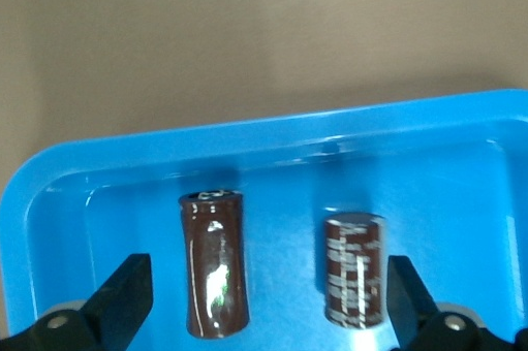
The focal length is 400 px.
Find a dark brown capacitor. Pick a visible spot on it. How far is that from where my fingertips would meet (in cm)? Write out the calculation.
Where the fingertips would meet: at (269, 277), depth ≈ 16.4 cm
Dark brown capacitor: at (212, 214), depth ≈ 17.1 cm
Forward = object depth − fingertip depth = 17.1 − 16.4 = 0.7 cm
Right of the fingertips ≈ -2.5 cm
Down from the fingertips ≈ -2.5 cm
Straight-line distance = √(forward² + right² + down²) = √(0.7² + (-2.5)² + (-2.5)²) = 3.6 cm
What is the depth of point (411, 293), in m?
0.121
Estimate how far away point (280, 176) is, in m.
0.202
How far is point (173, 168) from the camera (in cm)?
18.3
